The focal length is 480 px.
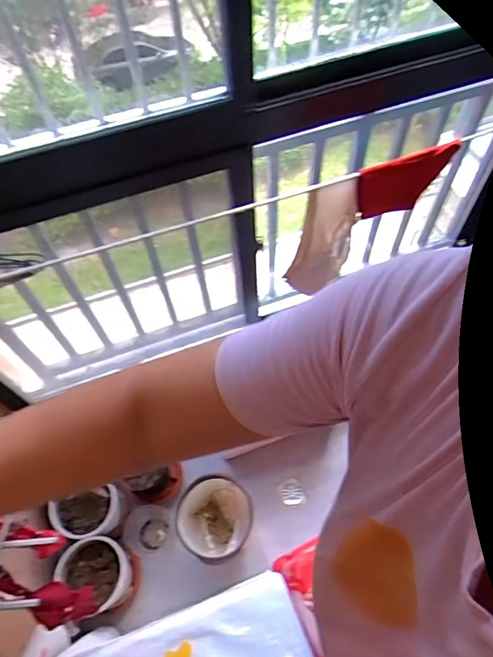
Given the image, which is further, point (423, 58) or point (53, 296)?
point (53, 296)

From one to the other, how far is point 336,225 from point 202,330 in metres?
0.902

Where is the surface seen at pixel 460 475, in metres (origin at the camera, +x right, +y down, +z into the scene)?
(0.099, 0.068, 0.221)

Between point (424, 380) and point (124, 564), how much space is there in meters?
1.638

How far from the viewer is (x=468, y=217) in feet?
6.333

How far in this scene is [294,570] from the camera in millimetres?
1404

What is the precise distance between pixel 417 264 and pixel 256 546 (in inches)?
71.02

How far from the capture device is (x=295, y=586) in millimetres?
1405

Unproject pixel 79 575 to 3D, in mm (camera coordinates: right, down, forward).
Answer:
(-531, 787, 1513)

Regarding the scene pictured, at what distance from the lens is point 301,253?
1.329 metres

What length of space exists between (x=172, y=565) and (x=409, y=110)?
171.3cm

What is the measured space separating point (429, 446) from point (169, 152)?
40.03 inches

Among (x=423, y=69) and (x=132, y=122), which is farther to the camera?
(x=423, y=69)

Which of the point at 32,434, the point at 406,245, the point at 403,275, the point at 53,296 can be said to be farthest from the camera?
the point at 406,245

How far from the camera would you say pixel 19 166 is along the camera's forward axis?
989 millimetres

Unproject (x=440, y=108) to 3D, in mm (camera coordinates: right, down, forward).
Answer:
(626, -709, 1533)

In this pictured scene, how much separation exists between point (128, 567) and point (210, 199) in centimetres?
123.3

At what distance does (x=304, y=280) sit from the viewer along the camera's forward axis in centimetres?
142.2

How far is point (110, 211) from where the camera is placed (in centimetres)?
129.1

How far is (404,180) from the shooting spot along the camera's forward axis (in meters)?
1.224

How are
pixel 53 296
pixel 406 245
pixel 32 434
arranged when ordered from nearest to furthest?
pixel 32 434 < pixel 53 296 < pixel 406 245

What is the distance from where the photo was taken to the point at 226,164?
4.001ft
